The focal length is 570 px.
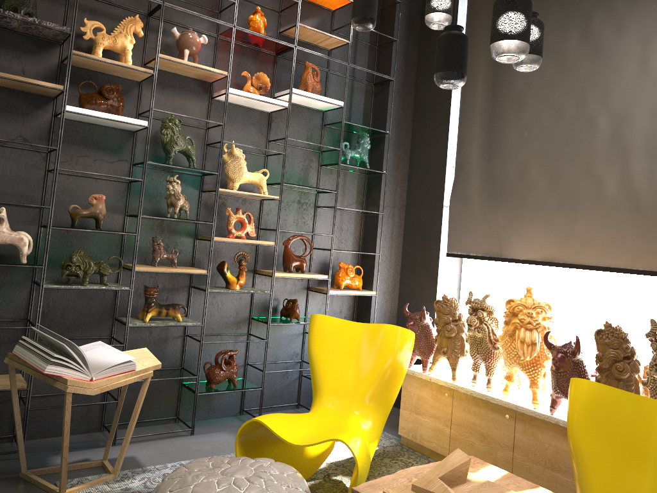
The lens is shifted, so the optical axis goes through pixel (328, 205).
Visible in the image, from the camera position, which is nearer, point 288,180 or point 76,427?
point 76,427

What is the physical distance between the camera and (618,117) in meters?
3.51

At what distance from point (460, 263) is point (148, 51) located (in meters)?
2.91

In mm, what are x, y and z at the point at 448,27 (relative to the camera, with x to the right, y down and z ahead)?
(457, -676, 2156)

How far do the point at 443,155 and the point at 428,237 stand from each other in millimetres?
690

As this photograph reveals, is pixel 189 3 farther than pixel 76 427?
Yes

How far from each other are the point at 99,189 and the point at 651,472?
3228mm

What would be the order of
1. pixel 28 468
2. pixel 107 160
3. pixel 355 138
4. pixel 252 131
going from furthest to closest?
pixel 355 138, pixel 252 131, pixel 107 160, pixel 28 468

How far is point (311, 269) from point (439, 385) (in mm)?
1414

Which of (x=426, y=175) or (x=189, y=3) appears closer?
(x=189, y=3)

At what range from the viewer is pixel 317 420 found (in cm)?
304

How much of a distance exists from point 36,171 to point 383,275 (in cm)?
274

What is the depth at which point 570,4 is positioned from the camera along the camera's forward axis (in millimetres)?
3866

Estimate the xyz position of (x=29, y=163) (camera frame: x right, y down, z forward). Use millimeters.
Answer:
(-1784, -250, 3382)

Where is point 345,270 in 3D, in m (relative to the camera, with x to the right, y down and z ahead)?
(0.14, 0.52, 4.56)

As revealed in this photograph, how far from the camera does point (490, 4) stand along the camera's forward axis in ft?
14.5

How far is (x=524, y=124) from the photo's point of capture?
159 inches

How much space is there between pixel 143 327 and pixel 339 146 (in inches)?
84.6

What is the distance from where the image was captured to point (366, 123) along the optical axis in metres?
4.92

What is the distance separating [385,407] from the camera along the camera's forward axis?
3.21m

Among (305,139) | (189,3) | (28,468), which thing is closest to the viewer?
(28,468)

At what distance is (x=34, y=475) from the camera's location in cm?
286

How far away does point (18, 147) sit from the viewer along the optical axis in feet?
11.0
